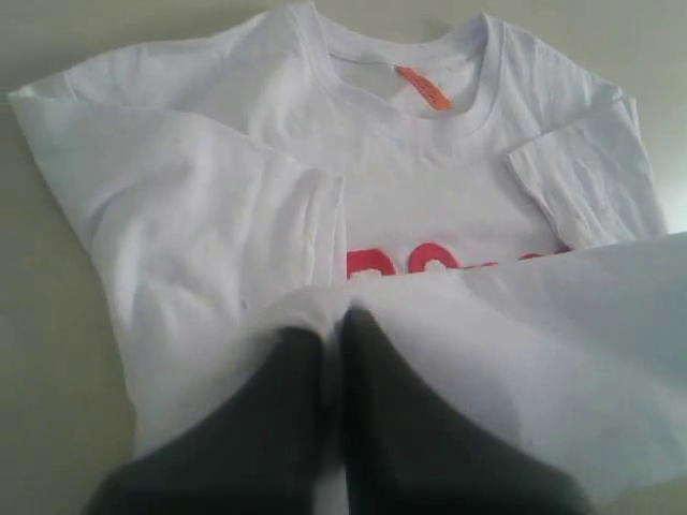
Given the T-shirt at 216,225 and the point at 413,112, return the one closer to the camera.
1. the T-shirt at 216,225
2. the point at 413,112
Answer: 1
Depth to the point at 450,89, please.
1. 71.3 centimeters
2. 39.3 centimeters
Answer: 2
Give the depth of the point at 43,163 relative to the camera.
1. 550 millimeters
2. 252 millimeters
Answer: 2
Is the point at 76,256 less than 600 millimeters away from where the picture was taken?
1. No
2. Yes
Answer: 2
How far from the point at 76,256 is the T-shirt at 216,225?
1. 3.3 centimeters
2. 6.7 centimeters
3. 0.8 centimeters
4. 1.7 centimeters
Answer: 2
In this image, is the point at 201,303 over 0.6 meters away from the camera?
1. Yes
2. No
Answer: 2
